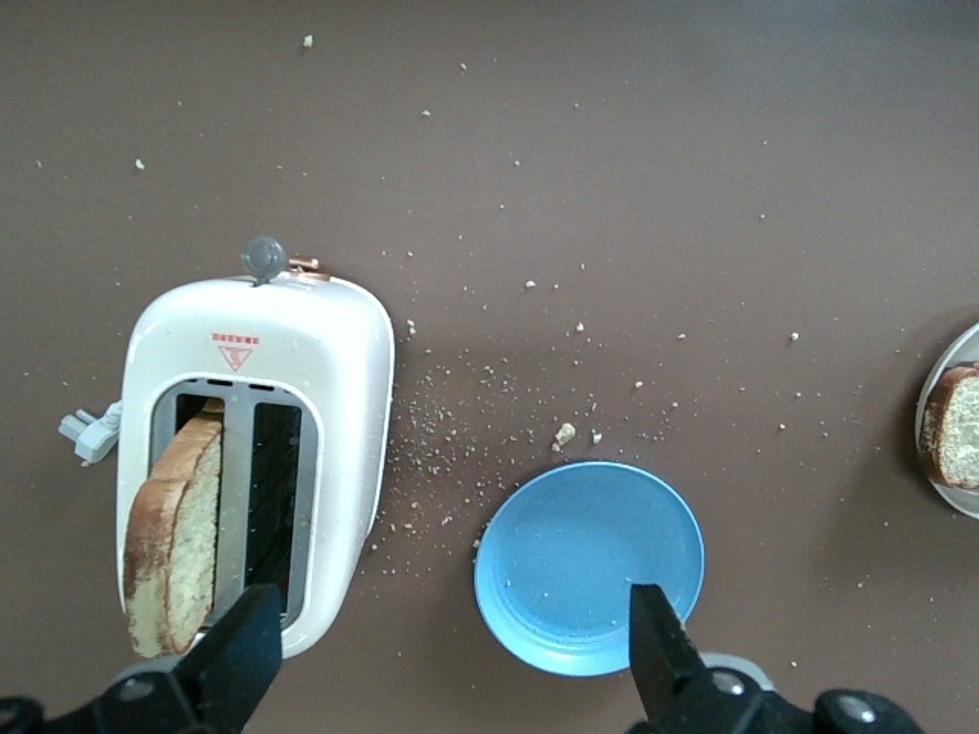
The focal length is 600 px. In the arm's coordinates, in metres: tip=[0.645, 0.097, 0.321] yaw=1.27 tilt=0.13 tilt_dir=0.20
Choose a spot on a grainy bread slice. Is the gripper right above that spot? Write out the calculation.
Grainy bread slice: pixel (172, 531)
Spot straight below the gripper: (456, 369)
Gap right in the image ≈ -0.126 m
Gap up in the image ≈ -0.025 m
Image right, in the arm's axes = (cos(yaw), sin(yaw)) = (cos(1.27), sin(1.27)) = (0.296, 0.955)
Image up, in the arm's axes = (-sin(yaw), cos(yaw)) = (-0.955, 0.296)
Move = gap right × image right + gap up × image up = -0.126 × (0.296, 0.955) + (-0.025) × (-0.955, 0.296) = (-0.013, -0.128) m
Target = tip + move = (0.645, 0.097) + (-0.013, -0.128) = (0.632, -0.031) m
Length of the move = √((-0.013)² + (-0.128)²) = 0.129 m
Lined up (within 0.02 m)? 0.129 ≥ 0.02, so no
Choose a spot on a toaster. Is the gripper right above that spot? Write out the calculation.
Toaster: pixel (286, 343)
Spot straight below the gripper: (456, 369)
Gap right in the image ≈ -0.088 m
Gap up in the image ≈ 0.049 m
Image right, in the arm's axes = (cos(yaw), sin(yaw)) = (cos(1.27), sin(1.27)) = (0.296, 0.955)
Image up, in the arm's axes = (-sin(yaw), cos(yaw)) = (-0.955, 0.296)
Move = gap right × image right + gap up × image up = -0.088 × (0.296, 0.955) + 0.049 × (-0.955, 0.296) = (-0.073, -0.070) m
Target = tip + move = (0.645, 0.097) + (-0.073, -0.070) = (0.572, 0.027) m
Length of the move = √((-0.073)² + (-0.070)²) = 0.101 m
Lined up (within 0.02 m)? 0.101 ≥ 0.02, so no
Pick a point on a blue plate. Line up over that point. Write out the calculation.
Blue plate: pixel (592, 528)
Spot straight below the gripper: (456, 369)
Gap right in the image ≈ 0.112 m
Gap up in the image ≈ -0.143 m
Image right, in the arm's axes = (cos(yaw), sin(yaw)) = (cos(1.27), sin(1.27)) = (0.296, 0.955)
Image up, in the arm's axes = (-sin(yaw), cos(yaw)) = (-0.955, 0.296)
Move = gap right × image right + gap up × image up = 0.112 × (0.296, 0.955) + (-0.143) × (-0.955, 0.296) = (0.170, 0.065) m
Target = tip + move = (0.645, 0.097) + (0.170, 0.065) = (0.815, 0.162) m
Length of the move = √(0.170² + 0.065²) = 0.182 m
Lined up already (within 0.02 m)? 0.182 ≥ 0.02, so no
